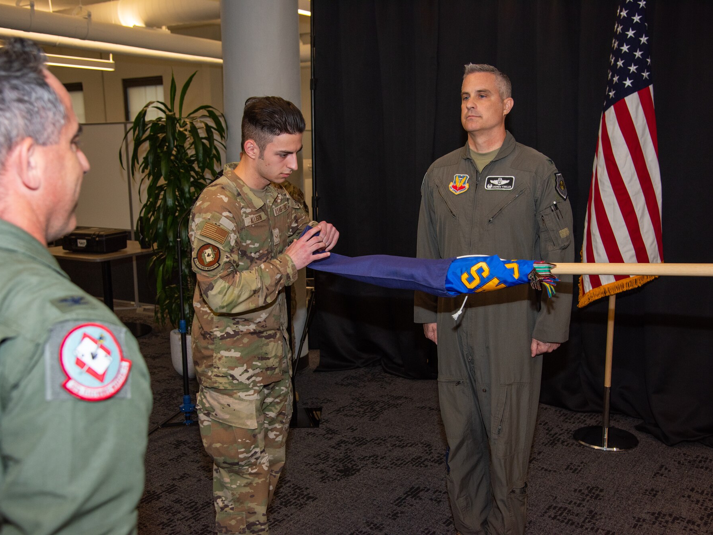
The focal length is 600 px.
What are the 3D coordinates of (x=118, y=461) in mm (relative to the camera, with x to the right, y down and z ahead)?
(-324, 263, 812)

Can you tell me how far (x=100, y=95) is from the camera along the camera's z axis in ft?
30.5

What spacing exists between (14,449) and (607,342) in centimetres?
312

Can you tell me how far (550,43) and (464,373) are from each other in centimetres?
224

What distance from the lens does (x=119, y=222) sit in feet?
20.9

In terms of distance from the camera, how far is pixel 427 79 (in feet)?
13.0

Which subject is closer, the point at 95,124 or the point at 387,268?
the point at 387,268

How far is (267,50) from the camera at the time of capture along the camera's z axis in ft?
13.1

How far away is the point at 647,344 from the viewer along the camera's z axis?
3.43 m

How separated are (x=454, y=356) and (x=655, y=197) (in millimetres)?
1556

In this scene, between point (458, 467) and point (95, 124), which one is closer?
point (458, 467)

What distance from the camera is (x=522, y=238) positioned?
2.20m

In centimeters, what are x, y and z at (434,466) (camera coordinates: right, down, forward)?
(40, 102, 307)

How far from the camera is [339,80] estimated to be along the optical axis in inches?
172

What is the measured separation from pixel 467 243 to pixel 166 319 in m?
4.47

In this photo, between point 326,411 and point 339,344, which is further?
point 339,344

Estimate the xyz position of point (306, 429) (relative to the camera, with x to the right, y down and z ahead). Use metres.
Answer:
(-0.29, 0.95, 3.52)

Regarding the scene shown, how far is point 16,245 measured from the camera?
821mm

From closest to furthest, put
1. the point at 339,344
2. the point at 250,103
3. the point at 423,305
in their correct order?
the point at 250,103
the point at 423,305
the point at 339,344

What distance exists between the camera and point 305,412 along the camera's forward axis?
12.2 feet

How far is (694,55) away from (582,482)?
228 centimetres

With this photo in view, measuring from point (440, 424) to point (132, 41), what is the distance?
4412mm

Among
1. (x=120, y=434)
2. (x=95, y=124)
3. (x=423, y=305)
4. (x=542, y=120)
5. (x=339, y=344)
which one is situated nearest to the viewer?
(x=120, y=434)
